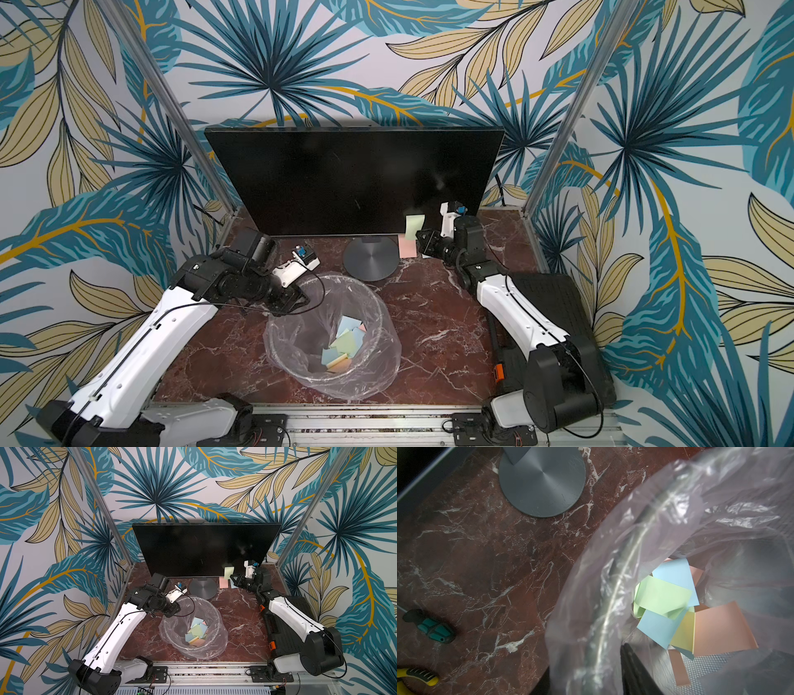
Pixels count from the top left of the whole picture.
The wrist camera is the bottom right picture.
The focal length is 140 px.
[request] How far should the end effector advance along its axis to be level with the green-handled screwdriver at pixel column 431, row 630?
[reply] 13.0 cm
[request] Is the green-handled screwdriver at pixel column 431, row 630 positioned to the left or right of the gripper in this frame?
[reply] left
